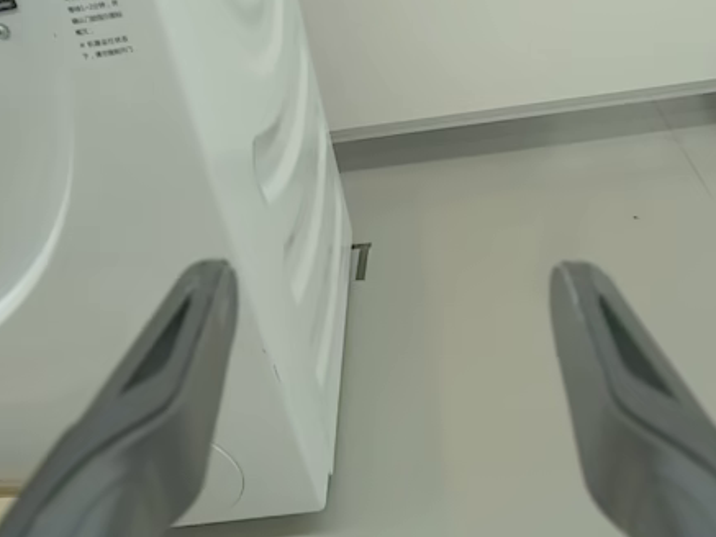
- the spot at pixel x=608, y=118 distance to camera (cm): 118.0
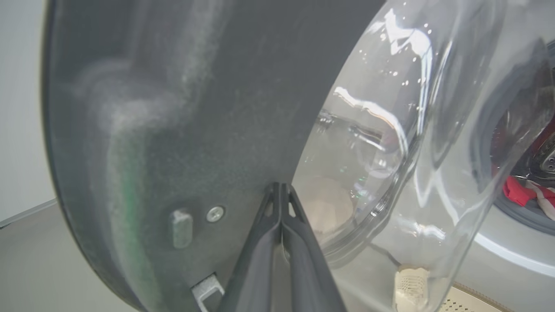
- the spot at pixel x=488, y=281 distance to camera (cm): 42.3
